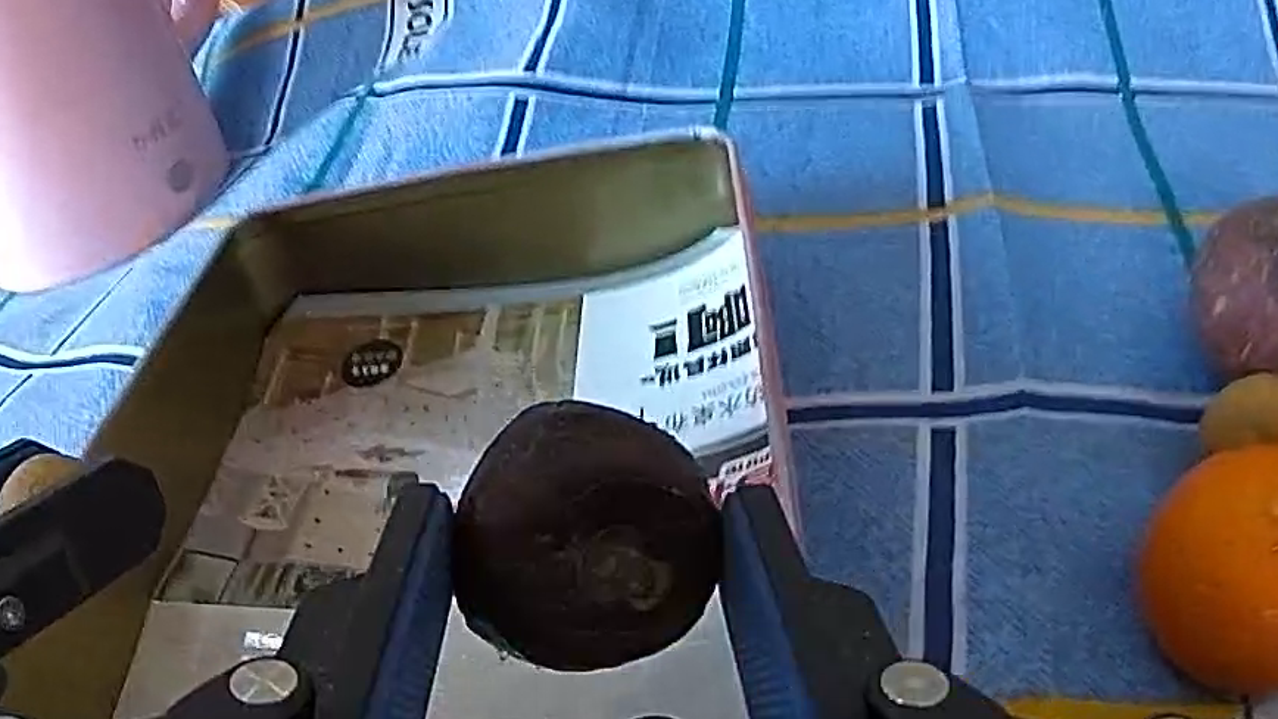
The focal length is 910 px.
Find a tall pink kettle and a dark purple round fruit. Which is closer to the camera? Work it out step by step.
Tall pink kettle: at (40, 34), depth: about 31.8 cm
Dark purple round fruit: at (588, 534), depth: about 11.3 cm
Compare the depths: 11.3 < 31.8
Answer: dark purple round fruit
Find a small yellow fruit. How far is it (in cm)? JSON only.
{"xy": [1259, 407], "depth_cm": 14.6}
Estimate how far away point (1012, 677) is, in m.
0.14
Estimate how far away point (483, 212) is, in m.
0.26
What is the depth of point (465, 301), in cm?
27.1
